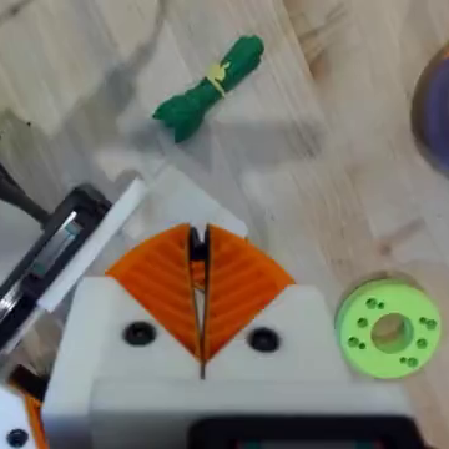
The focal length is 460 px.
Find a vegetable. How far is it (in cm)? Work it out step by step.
Pixel: (210, 86)
Edge pixels: (168, 128), (259, 37)
Size in the image = √((259 − 168)² + (128 − 37)²) = 129 px
Real size ≈ 9.9 cm
Depth = focal length × real size ÷ size in the image = 460 × 9.9 ÷ 129 = 35.3 cm
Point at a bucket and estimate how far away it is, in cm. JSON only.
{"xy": [440, 106], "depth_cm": 33.0}
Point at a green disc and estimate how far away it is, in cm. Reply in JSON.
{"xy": [388, 327], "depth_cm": 41.6}
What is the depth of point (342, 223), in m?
0.400
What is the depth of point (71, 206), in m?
0.198
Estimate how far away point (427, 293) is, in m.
0.412
